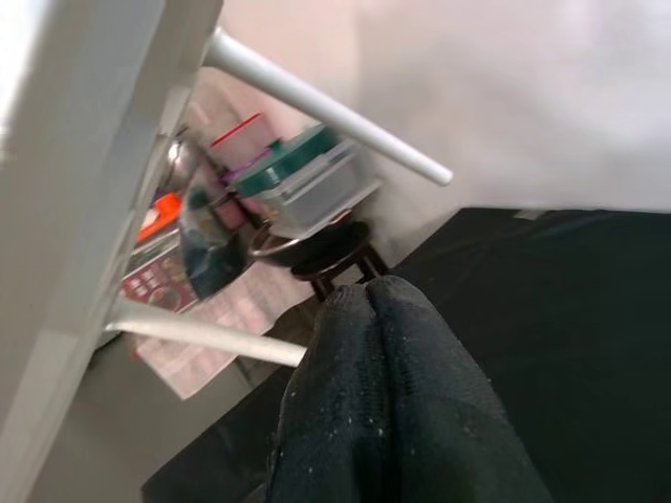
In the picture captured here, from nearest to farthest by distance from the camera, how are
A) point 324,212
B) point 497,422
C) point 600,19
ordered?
1. point 497,422
2. point 600,19
3. point 324,212

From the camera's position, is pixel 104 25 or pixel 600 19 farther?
pixel 600 19

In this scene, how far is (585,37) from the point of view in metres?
0.575

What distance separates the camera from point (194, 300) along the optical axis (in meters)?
1.305

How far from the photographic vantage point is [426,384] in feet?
0.204

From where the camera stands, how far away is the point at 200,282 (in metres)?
1.294

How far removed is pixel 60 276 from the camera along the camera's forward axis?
101 millimetres

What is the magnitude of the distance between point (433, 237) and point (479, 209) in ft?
0.382

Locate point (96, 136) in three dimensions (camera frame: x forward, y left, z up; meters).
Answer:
(0.089, 0.051, 0.024)

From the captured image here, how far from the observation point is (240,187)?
44.91 inches

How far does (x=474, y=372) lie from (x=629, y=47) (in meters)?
0.652

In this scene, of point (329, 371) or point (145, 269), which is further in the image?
point (145, 269)

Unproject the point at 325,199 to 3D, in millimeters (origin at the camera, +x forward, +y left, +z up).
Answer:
(1077, 39, 130)

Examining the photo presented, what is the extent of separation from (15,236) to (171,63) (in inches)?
2.08

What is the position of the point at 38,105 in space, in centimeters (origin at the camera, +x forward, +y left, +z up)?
(8.2, 5.8, 2.8)

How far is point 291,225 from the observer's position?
110.5 centimetres

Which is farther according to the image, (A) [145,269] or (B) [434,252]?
(A) [145,269]

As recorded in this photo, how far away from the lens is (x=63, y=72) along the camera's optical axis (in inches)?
3.19

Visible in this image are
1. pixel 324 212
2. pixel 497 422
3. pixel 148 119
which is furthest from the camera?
pixel 324 212

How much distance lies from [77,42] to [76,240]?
0.137ft

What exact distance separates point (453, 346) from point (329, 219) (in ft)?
3.269

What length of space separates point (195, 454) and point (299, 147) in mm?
699

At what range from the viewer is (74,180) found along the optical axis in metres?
0.090
